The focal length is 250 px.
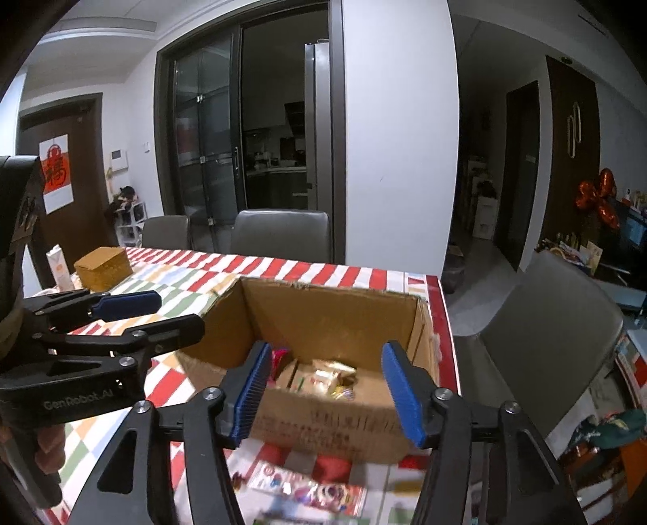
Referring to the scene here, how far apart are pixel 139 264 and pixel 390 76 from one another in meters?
1.420

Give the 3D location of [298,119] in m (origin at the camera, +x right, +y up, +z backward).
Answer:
(-0.406, 2.261, -3.023)

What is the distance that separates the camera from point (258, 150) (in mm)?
3477

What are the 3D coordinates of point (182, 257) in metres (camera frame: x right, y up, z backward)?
(-0.505, 0.073, -0.764)

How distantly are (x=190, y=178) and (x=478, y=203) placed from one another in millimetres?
3299

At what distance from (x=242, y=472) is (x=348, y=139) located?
1368 mm

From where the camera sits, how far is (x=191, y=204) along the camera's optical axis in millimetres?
1790

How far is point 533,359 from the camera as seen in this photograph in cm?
44.8

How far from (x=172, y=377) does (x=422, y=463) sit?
0.392m

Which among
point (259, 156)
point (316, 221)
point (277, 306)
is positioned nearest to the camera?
point (277, 306)

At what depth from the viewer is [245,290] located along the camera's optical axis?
31.8cm

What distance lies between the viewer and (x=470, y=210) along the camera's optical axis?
9.999ft

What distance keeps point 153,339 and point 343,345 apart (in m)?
0.259

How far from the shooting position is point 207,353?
0.807 ft

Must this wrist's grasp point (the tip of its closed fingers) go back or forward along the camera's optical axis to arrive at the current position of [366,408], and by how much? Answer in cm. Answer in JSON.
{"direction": "forward", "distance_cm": 2.6}

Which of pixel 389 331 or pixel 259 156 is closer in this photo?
pixel 389 331

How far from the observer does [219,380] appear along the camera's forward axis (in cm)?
18.5

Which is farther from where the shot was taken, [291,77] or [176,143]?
[291,77]

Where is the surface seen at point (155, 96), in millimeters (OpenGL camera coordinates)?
(-1388, 1478, -1241)

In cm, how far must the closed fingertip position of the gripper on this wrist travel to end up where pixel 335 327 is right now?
18.7

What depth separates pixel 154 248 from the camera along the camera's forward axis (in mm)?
895

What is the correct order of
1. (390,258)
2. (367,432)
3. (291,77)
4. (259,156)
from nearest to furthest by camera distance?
(367,432) < (390,258) < (291,77) < (259,156)

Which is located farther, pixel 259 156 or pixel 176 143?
pixel 259 156

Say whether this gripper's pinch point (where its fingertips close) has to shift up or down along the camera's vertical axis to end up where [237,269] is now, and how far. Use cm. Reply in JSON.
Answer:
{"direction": "up", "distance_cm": 6.0}

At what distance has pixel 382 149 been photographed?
114.6 cm

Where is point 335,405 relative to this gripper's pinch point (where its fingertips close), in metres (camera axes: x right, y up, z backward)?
(0.005, -0.053, -0.031)

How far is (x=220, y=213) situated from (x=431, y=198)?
149.4 centimetres
